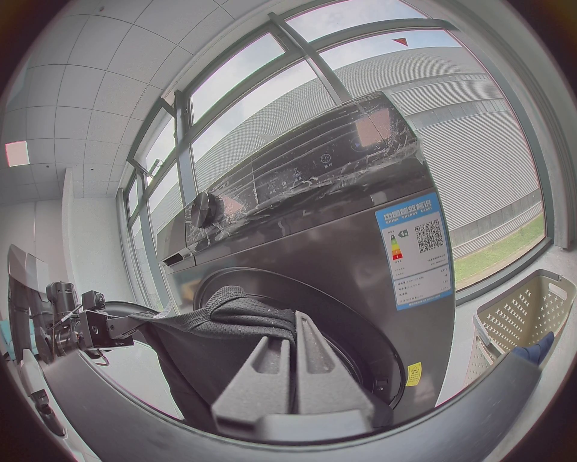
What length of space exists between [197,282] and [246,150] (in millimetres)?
1139

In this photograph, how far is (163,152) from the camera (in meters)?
1.642

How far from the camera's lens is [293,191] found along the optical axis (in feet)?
0.538

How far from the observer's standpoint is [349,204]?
149mm

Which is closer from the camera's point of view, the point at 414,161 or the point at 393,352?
the point at 414,161

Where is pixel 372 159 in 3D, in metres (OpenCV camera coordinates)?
(0.077, -0.065, 0.127)

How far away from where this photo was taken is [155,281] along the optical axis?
2.056 metres

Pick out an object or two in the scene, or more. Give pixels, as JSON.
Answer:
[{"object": "basket", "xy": [520, 313]}]

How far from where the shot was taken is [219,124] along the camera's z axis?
48.75 inches

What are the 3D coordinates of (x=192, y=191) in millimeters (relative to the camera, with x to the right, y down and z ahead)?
(-940, -378, 1345)

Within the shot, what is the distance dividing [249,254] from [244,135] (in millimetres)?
1271

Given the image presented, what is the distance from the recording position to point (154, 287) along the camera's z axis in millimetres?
2131

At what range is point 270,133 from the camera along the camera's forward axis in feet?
3.407

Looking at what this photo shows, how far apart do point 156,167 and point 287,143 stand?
2539 millimetres

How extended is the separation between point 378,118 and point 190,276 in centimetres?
40.8

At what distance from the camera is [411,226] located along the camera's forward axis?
0.416 feet

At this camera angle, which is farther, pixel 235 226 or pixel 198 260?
pixel 198 260

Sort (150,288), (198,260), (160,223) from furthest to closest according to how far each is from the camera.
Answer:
(150,288)
(160,223)
(198,260)
